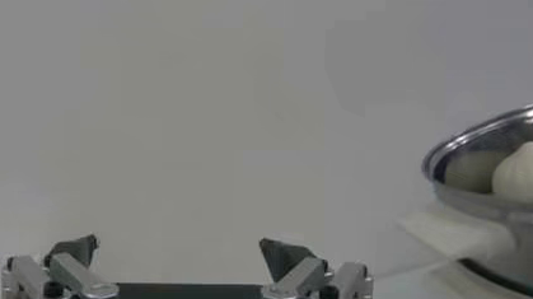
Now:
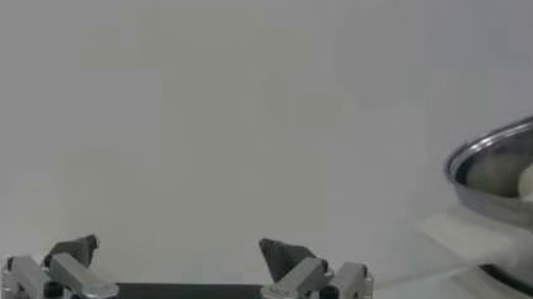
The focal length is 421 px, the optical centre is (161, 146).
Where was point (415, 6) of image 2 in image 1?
[392, 9]
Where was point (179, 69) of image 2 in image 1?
[164, 72]
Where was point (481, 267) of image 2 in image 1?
[459, 261]
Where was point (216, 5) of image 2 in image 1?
[200, 9]
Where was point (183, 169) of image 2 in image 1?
[170, 172]
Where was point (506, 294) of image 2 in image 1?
[483, 287]
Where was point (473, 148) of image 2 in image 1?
[449, 146]
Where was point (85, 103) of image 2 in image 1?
[71, 107]
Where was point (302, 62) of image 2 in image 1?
[284, 65]
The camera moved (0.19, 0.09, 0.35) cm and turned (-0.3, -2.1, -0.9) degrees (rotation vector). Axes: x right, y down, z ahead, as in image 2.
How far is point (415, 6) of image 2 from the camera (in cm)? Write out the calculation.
In image 1: (392, 9)
Lens distortion: small
With the camera's turn undone = (392, 9) rotated by (0.3, 2.1, 0.9) degrees = (415, 7)
Shift in y = 7 - 6 = 1 px, too small to triangulate
Depth ≈ 59.1 cm
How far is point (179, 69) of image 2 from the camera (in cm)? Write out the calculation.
In image 1: (164, 72)
Lens distortion: small
With the camera's turn undone = (164, 72) rotated by (0.3, 2.1, 0.9) degrees = (181, 70)
Shift in x = 181 - 179 = 2 px, too small to triangulate
Depth ≈ 66.2 cm
